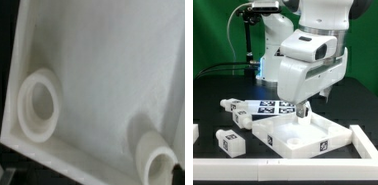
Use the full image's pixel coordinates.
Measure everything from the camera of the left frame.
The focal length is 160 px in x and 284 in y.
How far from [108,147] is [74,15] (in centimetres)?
8.2

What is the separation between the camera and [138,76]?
16.1 cm

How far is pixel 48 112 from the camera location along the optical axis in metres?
0.16

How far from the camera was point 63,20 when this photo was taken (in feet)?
0.50

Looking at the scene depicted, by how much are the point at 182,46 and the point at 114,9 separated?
0.232 ft

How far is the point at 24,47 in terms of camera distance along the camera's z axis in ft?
0.46

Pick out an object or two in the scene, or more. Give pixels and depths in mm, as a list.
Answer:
- panel (100, 74): 159 mm

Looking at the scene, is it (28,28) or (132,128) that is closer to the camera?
(28,28)

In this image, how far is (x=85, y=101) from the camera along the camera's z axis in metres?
0.16

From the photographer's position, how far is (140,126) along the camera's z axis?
6.55 inches

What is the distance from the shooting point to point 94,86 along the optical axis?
0.16 metres

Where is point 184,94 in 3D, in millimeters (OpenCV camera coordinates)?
(94, 1, 165)

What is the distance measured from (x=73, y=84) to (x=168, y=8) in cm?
10.0

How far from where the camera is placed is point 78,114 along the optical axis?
16.1 cm

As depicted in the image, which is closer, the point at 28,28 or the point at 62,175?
the point at 28,28

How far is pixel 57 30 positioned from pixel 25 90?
42 millimetres

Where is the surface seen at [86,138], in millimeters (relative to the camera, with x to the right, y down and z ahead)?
(-6, 26, 164)
